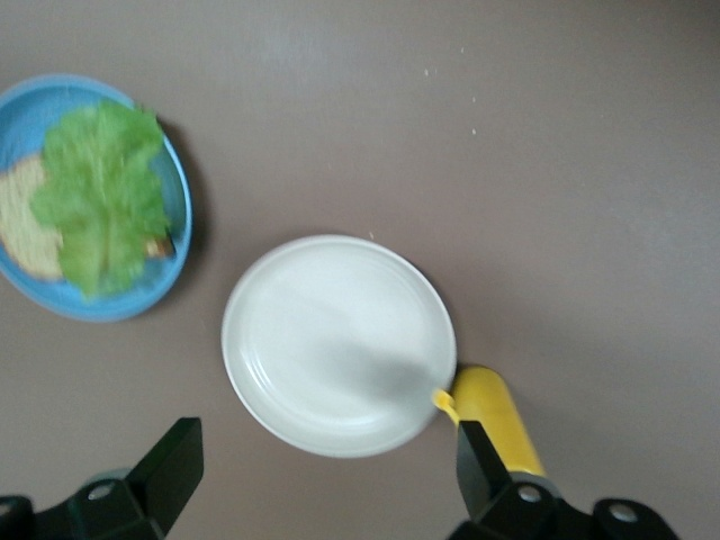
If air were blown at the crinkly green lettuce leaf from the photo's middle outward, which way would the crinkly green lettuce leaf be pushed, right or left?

left

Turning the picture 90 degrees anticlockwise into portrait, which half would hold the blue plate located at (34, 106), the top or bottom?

bottom

